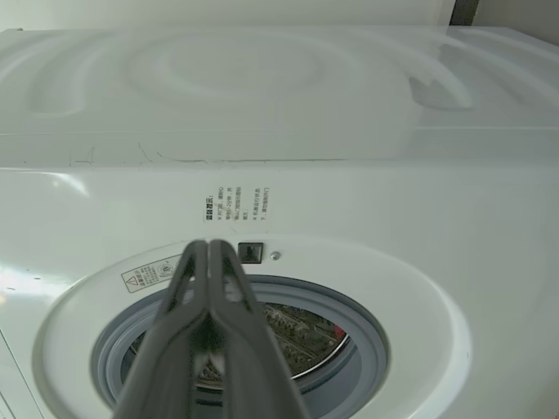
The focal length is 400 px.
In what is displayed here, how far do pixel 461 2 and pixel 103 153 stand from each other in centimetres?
83.2

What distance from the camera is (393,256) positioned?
1.181ft

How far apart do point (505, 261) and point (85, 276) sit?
363 mm

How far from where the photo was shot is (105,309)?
375mm

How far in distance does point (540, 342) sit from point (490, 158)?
25.4 cm

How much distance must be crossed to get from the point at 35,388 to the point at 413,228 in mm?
427

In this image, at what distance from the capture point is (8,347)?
365 mm

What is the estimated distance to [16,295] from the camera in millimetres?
326

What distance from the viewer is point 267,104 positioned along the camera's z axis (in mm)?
390

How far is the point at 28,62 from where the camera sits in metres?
0.470

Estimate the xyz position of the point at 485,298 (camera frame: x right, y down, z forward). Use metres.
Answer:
(0.188, 0.083, 0.407)

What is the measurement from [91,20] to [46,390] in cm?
67.1

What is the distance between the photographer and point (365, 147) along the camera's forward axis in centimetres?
32.3

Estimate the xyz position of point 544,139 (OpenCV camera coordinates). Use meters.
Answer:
(0.210, -0.056, 0.364)

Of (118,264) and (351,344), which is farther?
(351,344)

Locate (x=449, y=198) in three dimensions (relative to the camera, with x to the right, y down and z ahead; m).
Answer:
(0.126, -0.008, 0.334)

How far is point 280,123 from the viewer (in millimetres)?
352

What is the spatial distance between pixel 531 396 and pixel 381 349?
0.719 ft

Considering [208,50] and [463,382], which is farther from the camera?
[208,50]

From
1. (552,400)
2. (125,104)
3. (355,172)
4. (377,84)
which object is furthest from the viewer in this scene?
(552,400)

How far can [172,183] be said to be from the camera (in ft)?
0.944

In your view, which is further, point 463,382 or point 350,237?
point 463,382

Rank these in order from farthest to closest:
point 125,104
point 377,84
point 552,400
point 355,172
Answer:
1. point 552,400
2. point 377,84
3. point 125,104
4. point 355,172
